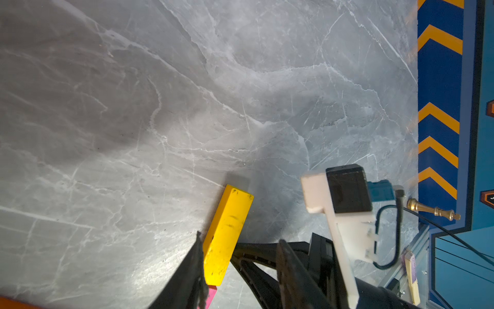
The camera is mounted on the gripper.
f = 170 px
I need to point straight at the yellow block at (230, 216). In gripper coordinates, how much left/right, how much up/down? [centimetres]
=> 1.2 left; 4.4 down
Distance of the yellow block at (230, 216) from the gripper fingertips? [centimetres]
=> 8.0
